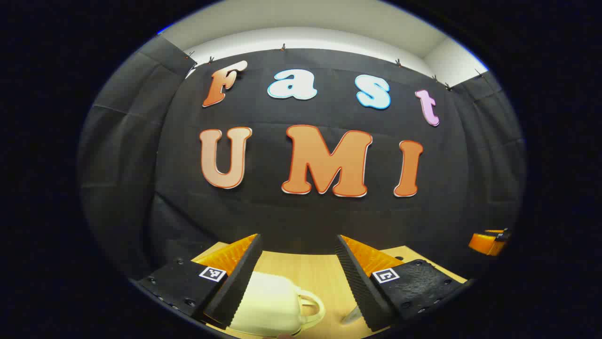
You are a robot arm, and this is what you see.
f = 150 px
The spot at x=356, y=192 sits 598 millimeters from the camera.
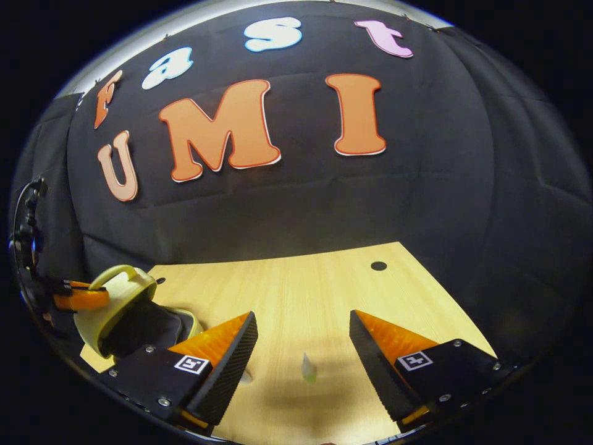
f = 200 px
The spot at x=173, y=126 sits 467 millimeters from the camera.
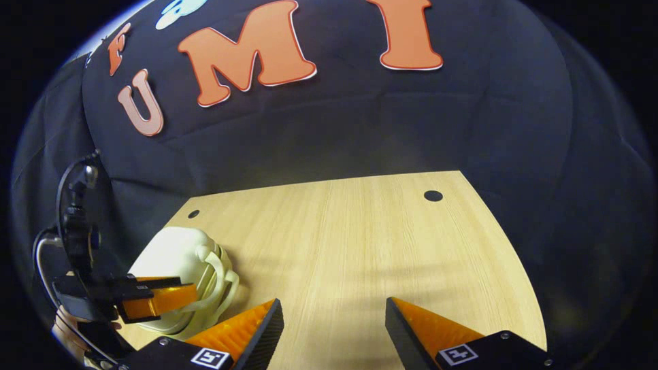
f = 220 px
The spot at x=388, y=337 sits 261 millimeters from the camera.
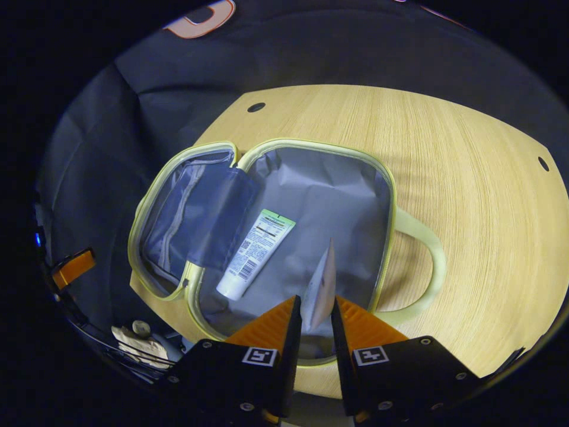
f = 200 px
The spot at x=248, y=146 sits 420 millimeters from the camera.
